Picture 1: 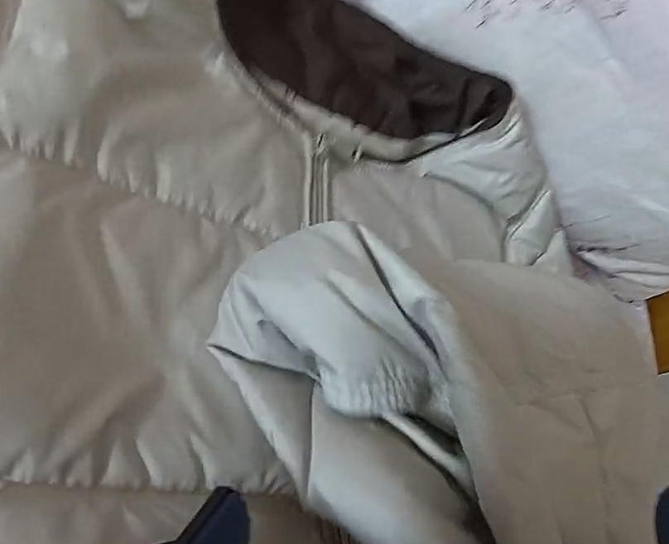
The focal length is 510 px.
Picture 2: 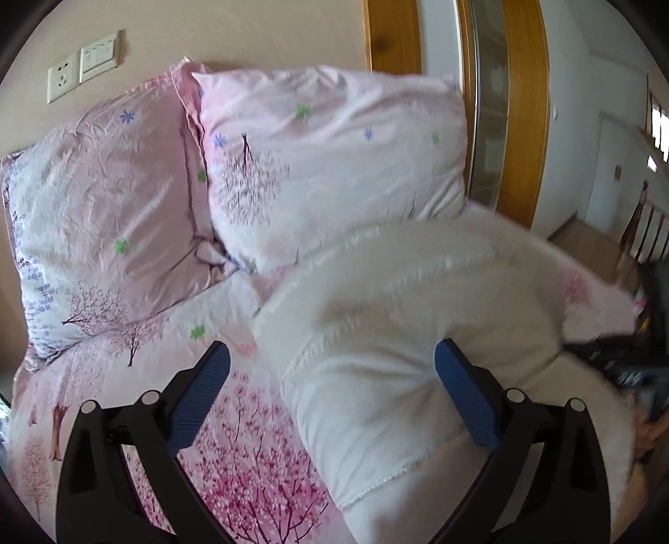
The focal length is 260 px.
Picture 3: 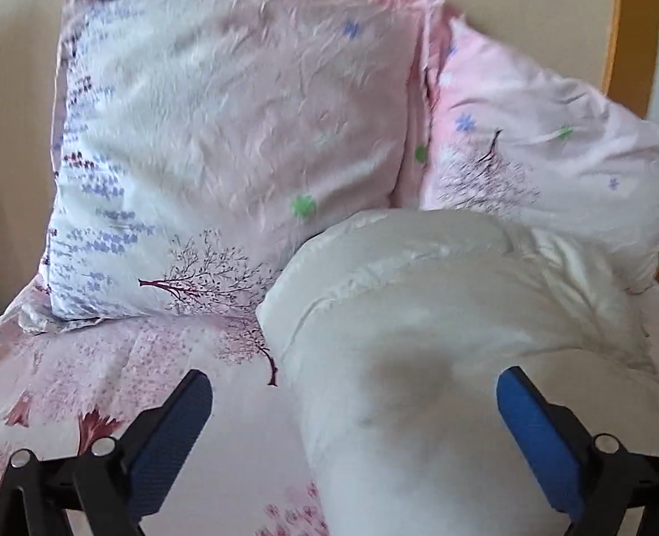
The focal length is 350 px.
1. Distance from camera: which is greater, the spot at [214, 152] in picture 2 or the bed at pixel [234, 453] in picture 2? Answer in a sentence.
Given the spot at [214, 152] in picture 2 and the bed at pixel [234, 453] in picture 2, the farther one from the lens is the spot at [214, 152] in picture 2.
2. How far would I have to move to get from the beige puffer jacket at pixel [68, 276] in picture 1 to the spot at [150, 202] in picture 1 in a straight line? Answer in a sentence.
As the crow flies, the beige puffer jacket at pixel [68, 276] in picture 1 to the spot at [150, 202] in picture 1 is 1.6in.
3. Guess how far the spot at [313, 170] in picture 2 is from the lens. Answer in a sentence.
The distance from the camera to the spot at [313, 170] in picture 2 is 14.0in.
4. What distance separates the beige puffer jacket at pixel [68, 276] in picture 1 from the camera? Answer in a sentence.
The camera sees the beige puffer jacket at pixel [68, 276] in picture 1 at a depth of 5.0in.
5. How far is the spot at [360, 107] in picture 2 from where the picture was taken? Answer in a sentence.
The range from the camera to the spot at [360, 107] in picture 2 is 13.2in.
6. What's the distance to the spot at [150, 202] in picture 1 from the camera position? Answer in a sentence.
Along the camera's viewing axis, the spot at [150, 202] in picture 1 is 6.2in out.
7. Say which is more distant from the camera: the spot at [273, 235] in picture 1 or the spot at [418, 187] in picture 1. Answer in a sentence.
Measured from the camera, the farther of the spot at [273, 235] in picture 1 and the spot at [418, 187] in picture 1 is the spot at [418, 187] in picture 1.
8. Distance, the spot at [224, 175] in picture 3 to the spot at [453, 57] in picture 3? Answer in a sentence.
A string stretched from the spot at [224, 175] in picture 3 to the spot at [453, 57] in picture 3 would measure 11.6in.
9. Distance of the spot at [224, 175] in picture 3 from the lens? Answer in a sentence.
The distance between the lens and the spot at [224, 175] in picture 3 is 12.0in.
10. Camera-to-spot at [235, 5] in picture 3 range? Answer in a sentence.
From the look of it, the spot at [235, 5] in picture 3 is 10.5in from the camera.
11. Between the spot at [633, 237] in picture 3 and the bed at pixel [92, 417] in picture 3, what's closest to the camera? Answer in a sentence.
Between the spot at [633, 237] in picture 3 and the bed at pixel [92, 417] in picture 3, the one closer to the camera is the bed at pixel [92, 417] in picture 3.
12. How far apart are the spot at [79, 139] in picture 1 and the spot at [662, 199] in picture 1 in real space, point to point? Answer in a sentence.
A string stretched from the spot at [79, 139] in picture 1 to the spot at [662, 199] in picture 1 would measure 15.1in.
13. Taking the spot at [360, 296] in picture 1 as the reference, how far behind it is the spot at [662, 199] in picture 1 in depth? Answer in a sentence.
From the camera, the spot at [662, 199] in picture 1 is more distant than the spot at [360, 296] in picture 1 by 7.9in.
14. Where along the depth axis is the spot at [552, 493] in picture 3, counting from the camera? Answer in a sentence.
Along the camera's viewing axis, the spot at [552, 493] in picture 3 is 2.4in out.
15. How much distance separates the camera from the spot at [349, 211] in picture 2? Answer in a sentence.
The distance from the camera to the spot at [349, 211] in picture 2 is 15.5in.
